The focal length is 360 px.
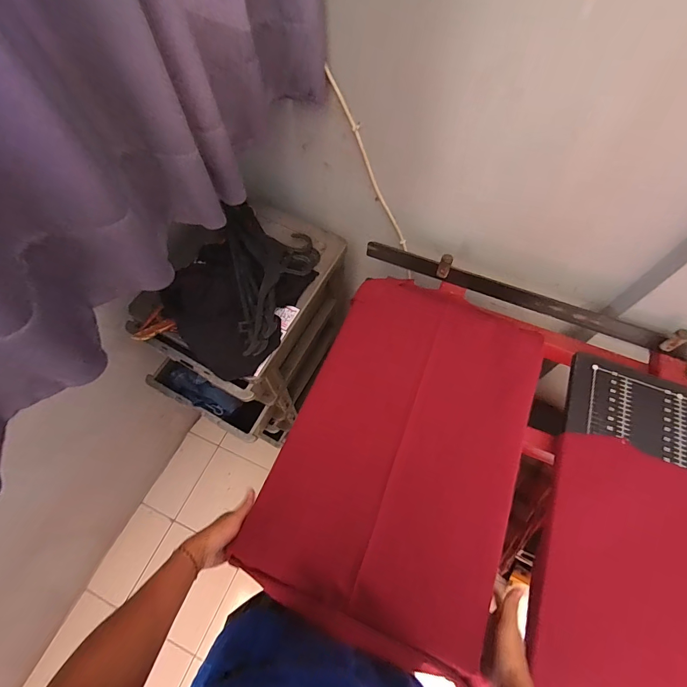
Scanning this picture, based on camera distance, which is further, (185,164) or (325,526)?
(325,526)

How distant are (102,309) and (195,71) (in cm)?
82.4

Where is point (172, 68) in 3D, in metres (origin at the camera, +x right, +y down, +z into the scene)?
(-0.186, -0.299, 0.400)

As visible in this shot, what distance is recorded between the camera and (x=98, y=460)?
4.274ft

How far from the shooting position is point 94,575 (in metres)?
1.362

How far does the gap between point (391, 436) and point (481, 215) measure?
536 millimetres

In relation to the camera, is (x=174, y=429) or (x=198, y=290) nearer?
(x=198, y=290)

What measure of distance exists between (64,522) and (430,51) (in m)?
1.753

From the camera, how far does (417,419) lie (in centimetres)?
67.3

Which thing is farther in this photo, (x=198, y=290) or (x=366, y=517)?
(x=198, y=290)

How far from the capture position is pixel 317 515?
591 millimetres

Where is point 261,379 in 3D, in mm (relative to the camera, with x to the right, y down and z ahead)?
(-182, 80, 792)

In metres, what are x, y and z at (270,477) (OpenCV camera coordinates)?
(-0.129, 0.240, 0.630)

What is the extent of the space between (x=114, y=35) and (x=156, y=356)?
110.2 centimetres

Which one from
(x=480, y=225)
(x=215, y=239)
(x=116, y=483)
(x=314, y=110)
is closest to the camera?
(x=314, y=110)

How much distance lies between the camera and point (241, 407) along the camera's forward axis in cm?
96.8

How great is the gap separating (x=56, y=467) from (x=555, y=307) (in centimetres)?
155.2

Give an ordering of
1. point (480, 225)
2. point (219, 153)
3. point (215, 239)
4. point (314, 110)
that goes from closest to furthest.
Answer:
point (219, 153), point (314, 110), point (480, 225), point (215, 239)

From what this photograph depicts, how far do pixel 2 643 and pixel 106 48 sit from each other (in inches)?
69.91

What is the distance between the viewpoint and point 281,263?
86.5 cm

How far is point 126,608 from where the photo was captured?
17.06 inches

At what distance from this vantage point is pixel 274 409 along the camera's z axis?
1.189 m

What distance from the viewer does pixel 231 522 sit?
0.591 meters
